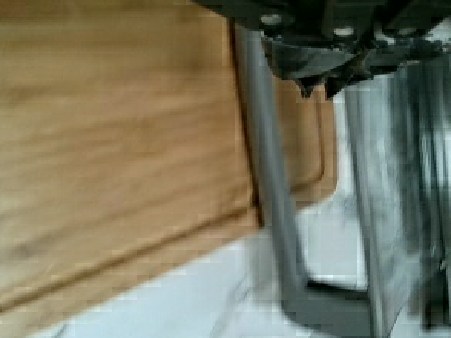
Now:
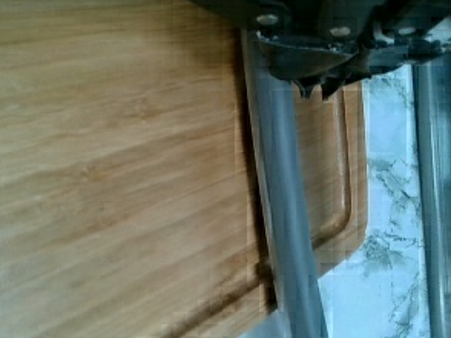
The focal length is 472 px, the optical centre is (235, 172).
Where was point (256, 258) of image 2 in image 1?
[251, 191]
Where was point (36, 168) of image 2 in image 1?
[116, 114]
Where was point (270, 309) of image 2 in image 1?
[260, 227]
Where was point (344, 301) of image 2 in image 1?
[324, 243]
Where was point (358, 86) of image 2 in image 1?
hidden
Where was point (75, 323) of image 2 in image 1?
[135, 207]
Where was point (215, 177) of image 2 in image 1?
[222, 132]
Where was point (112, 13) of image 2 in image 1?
[160, 27]
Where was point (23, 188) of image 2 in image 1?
[109, 124]
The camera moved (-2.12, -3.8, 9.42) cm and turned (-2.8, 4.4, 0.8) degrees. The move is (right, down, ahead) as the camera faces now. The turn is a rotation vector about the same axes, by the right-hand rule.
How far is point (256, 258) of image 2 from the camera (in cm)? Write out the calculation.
In image 1: (251, 191)
Lens distortion: small
With the camera's turn undone = (251, 191) rotated by (2.8, -4.4, -0.8) degrees = (215, 168)
Shift in y = 168 - 258 = -90 px
Pixels from centre = 168 - 172 = -4 px
Depth = (focal length × move down - pixels from centre × move ahead) / shift = (472 × (-3.8) - (-4) × 9.42) / (-90) = (-1793.6 - (-37.68)) / (-90) = -1755.92 / (-90) = 19.5 cm
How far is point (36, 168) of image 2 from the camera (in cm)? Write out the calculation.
In image 1: (116, 114)
Lens distortion: small
With the camera's turn undone = (116, 114) rotated by (2.8, -4.4, -0.8) degrees = (75, 91)
Shift in y = 91 - 168 = -77 px
Pixels from centre = 91 - 172 = -81 px
Depth = (focal length × move down - pixels from centre × move ahead) / shift = (472 × (-3.8) - (-81) × 9.42) / (-77) = (-1793.6 - (-763.02)) / (-77) = -1030.58 / (-77) = 13.4 cm
